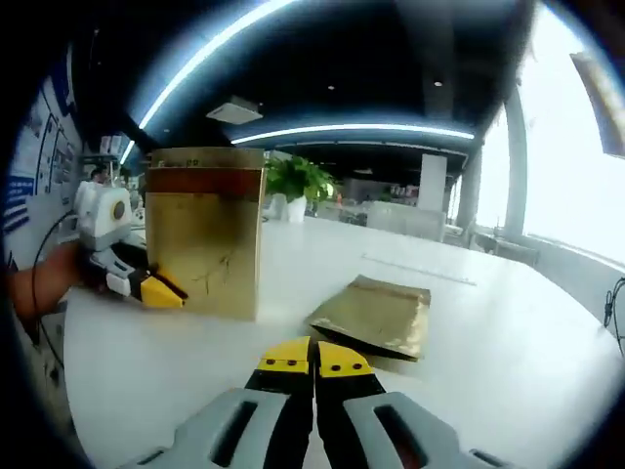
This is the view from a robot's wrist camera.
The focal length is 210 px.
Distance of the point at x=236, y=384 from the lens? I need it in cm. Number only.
11.4
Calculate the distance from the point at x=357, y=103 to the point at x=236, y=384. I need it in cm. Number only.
378.5
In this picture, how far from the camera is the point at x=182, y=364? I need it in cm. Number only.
11.4
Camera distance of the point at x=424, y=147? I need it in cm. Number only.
390.3
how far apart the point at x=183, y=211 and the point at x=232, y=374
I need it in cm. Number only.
14.5
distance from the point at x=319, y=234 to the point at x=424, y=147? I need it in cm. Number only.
441.9
